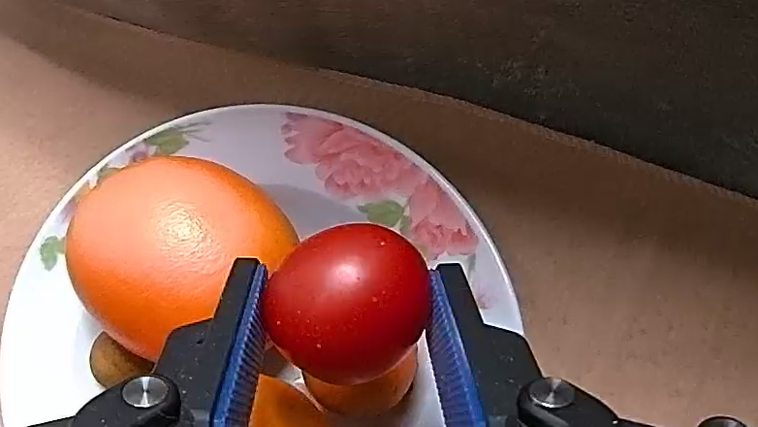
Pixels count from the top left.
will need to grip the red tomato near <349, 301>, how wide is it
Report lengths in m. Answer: 0.032 m
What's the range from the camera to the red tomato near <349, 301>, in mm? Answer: 104 mm
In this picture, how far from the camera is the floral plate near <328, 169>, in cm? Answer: 20.0 cm
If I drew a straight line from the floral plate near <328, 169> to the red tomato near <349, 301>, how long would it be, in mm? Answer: 97 mm
